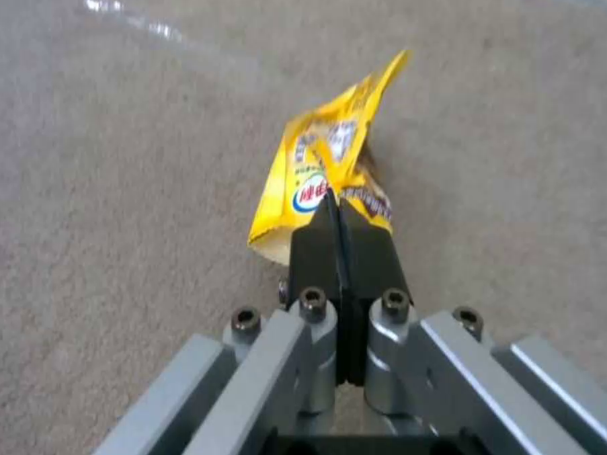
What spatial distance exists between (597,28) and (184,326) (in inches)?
21.36

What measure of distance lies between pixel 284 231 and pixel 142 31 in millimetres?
283

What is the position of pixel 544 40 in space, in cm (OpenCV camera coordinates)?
(28.4, -16.5, 38.1)

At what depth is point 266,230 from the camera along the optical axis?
0.175 m

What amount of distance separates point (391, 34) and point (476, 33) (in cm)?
10.3

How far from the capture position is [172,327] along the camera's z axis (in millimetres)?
201

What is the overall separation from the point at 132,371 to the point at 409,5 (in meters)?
0.418

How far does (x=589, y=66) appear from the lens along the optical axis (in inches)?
13.88

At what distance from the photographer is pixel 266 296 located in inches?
8.43

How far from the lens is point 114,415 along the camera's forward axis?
0.175 meters

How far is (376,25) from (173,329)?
324 millimetres

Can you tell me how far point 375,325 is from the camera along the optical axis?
0.095m

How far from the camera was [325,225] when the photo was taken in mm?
132

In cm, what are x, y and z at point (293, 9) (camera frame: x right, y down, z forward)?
(-1.1, -19.3, 39.2)

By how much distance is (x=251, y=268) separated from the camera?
0.223 meters

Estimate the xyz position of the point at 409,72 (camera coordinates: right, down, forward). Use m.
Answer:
(0.105, -0.114, 0.323)

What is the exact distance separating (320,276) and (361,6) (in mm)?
370

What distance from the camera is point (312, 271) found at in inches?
4.36
